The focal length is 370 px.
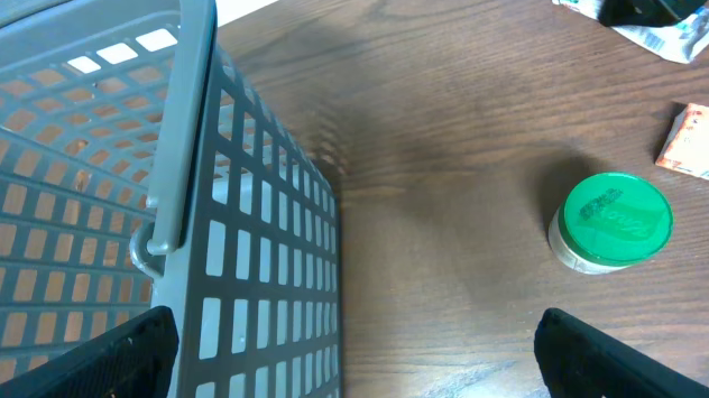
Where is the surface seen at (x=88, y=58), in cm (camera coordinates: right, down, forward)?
(-18.6, -9.8, 25.3)

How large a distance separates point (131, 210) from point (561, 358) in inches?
17.63

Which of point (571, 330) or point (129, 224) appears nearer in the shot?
point (571, 330)

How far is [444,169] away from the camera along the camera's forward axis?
390 millimetres

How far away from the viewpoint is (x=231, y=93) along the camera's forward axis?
20.2 centimetres

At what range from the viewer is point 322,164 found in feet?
1.457

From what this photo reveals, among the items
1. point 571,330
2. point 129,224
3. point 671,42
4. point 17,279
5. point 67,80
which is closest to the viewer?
point 571,330

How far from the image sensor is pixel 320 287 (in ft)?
0.995

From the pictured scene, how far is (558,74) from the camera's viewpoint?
376mm

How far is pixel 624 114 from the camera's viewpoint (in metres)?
0.344

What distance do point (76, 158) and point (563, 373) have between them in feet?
1.393

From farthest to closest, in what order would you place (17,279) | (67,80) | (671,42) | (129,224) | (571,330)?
(129,224), (671,42), (17,279), (67,80), (571,330)

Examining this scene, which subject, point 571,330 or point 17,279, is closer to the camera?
point 571,330

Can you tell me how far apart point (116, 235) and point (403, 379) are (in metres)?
0.337

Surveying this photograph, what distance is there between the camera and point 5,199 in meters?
0.310

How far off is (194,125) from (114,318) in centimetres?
34.5

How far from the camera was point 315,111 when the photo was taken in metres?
0.470

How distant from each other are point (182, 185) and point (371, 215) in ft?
0.933

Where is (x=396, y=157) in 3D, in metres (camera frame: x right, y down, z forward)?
(0.048, -0.047, 0.413)

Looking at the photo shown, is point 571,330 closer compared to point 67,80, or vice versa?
point 571,330

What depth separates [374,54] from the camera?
0.463 metres

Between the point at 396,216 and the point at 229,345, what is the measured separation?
0.251 m

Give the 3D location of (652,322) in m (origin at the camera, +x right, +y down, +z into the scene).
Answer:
(0.245, 0.102, 0.295)
